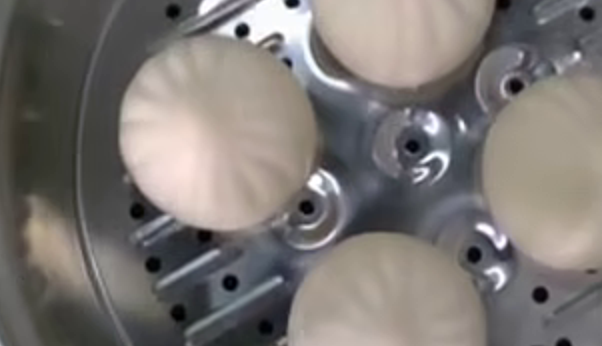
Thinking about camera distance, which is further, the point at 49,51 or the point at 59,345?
the point at 49,51

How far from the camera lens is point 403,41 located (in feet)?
0.808

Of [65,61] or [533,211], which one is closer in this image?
[533,211]

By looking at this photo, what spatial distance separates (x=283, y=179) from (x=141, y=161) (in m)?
0.052

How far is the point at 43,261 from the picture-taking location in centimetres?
24.6

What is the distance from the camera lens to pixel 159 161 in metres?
0.245

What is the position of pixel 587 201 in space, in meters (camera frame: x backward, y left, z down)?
(-0.222, -0.102, 0.010)

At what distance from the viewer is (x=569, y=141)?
0.227 metres

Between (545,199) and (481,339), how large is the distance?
56 mm

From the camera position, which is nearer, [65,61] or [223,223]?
[223,223]

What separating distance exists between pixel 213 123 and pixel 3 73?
7.2 cm

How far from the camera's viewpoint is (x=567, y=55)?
26.9 centimetres

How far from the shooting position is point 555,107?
235mm

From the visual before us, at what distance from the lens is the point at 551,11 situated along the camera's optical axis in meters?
0.273

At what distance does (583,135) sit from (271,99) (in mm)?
114

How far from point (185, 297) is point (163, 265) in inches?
0.64

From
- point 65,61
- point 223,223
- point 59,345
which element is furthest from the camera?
point 65,61

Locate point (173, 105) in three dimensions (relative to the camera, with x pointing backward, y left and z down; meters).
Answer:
(-0.242, 0.045, -0.024)

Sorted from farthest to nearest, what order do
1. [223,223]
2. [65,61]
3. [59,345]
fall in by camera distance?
[65,61] > [223,223] > [59,345]

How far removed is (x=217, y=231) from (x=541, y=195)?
0.133 metres

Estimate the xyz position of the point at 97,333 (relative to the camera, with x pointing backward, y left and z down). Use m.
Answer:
(-0.258, 0.077, 0.062)

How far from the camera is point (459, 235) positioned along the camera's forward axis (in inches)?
10.60

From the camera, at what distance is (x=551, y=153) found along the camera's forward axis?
0.231m
